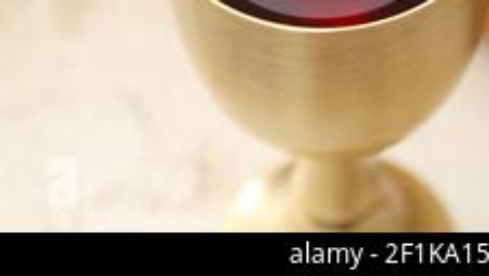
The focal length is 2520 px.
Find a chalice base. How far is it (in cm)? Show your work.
Position in the image: (381, 218)
Edges: (231, 207), (444, 209)
Size in pixels = √((444 - 231)² + (209 - 207)²) = 213 px
Actual size ≈ 4.9 cm
Depth = focal length × actual size / size in pixels = 2520 × 4.9 / 213 = 58.0 cm
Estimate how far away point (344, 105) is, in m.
0.50
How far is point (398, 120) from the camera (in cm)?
51.1
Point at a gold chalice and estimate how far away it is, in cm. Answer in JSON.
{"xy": [333, 64], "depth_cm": 48.9}
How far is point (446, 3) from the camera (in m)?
0.49
